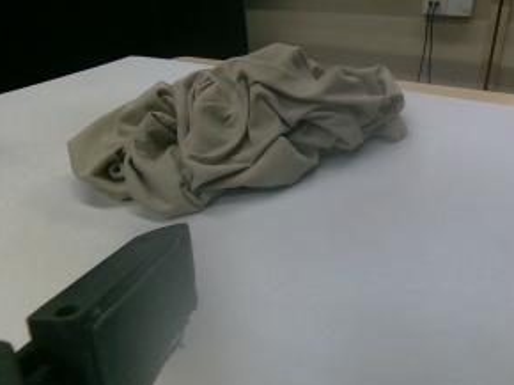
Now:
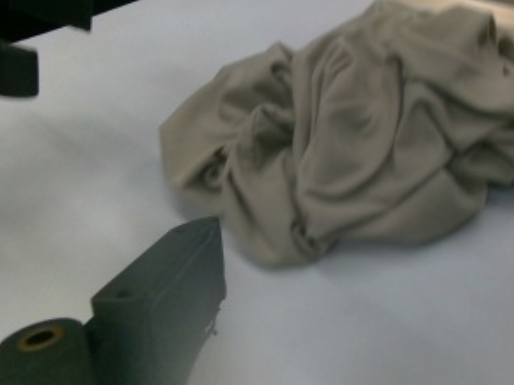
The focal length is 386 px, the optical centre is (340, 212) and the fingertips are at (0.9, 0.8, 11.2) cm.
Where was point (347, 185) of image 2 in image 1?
[218, 153]
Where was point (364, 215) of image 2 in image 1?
[233, 169]
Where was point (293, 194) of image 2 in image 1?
[180, 166]
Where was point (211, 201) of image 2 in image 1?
[116, 185]
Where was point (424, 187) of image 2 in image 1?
[271, 147]
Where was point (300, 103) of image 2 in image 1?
[180, 109]
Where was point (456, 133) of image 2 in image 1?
[287, 115]
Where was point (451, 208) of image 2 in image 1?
[292, 160]
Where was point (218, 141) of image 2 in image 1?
[118, 144]
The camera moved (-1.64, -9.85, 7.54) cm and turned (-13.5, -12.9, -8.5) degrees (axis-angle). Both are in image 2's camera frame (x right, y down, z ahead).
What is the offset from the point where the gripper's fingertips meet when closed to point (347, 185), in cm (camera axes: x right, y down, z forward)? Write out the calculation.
In image 1: (218, 153)
Lens distortion: small
Corrected for the turn = (218, 153) rotated by (13.5, 12.9, 8.5) degrees = (321, 47)
Disparity in y = 47 - 185 = -138 px
Pixels from centre = 47 - 212 = -165 px
Depth = (focal length × move down - pixels from centre × move ahead) / disparity = (386 × (-9.85) - (-165) × 7.54) / (-138) = (-3802.1 - (-1244.1)) / (-138) = -2558 / (-138) = 18.5 cm
Right of the camera = (x - centre x) × depth / focal length = (347 - 340) × 18.5 / 386 = 0.3 cm
Down from the camera = (y - centre y) × depth / focal length = (185 - 212) × 18.5 / 386 = -1.3 cm
From the fingertips = (right, down, depth) - fingertips = (0.3, -1.3, 18.5) - (0.9, 0.8, 11.2) = (-0.6, -2.1, 7.3) cm
Between the fingers? no
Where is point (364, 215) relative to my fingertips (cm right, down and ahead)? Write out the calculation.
In image 1: (233, 169)
Lens distortion: small
Corrected for the turn = (233, 169) rotated by (13.5, 12.9, 8.5) degrees = (334, 66)
Disparity in y = 66 - 215 = -149 px
Pixels from centre = 66 - 212 = -146 px
Depth = (focal length × move down - pixels from centre × move ahead) / disparity = (386 × (-9.85) - (-146) × 7.54) / (-149) = (-3802.1 - (-1100.84)) / (-149) = -2701.26 / (-149) = 18.1 cm
Right of the camera = (x - centre x) × depth / focal length = (364 - 340) × 18.1 / 386 = 1.1 cm
Down from the camera = (y - centre y) × depth / focal length = (215 - 212) × 18.1 / 386 = 0.1 cm
From the fingertips = (right, down, depth) - fingertips = (1.1, 0.1, 18.1) - (0.9, 0.8, 11.2) = (0.2, -0.7, 6.9) cm
Between the fingers? no
